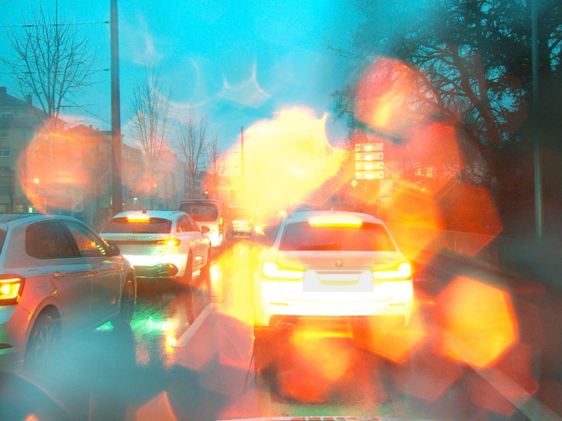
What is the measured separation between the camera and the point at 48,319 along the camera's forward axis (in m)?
4.82

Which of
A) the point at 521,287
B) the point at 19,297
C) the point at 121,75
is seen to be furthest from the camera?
the point at 121,75

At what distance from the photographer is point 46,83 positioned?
1371 centimetres

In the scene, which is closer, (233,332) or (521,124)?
(233,332)

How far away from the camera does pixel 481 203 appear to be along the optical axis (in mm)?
18331

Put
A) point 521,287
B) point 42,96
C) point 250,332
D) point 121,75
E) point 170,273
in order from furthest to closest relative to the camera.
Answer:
point 121,75 > point 42,96 > point 521,287 > point 170,273 > point 250,332

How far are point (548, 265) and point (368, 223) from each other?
5.98 meters

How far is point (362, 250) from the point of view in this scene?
589 centimetres

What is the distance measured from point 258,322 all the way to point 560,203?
35.0 feet

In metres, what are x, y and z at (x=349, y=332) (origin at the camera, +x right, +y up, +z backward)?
(0.70, -1.18, -5.76)

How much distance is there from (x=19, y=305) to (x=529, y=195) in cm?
1306

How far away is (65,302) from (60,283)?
0.19 metres

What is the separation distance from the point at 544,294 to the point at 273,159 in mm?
6755

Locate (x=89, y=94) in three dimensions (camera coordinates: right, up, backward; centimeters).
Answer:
(-481, 280, -1449)

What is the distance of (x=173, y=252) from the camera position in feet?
34.9

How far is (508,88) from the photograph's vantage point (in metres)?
14.6

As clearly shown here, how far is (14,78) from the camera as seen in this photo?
1391 cm

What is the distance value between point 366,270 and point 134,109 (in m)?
20.0

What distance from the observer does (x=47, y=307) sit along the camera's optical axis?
476cm

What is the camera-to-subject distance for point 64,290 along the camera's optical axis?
5.34m

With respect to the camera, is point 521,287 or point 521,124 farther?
point 521,124

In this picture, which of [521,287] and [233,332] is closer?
[233,332]

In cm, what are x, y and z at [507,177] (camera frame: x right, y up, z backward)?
(615, 86, -1519)
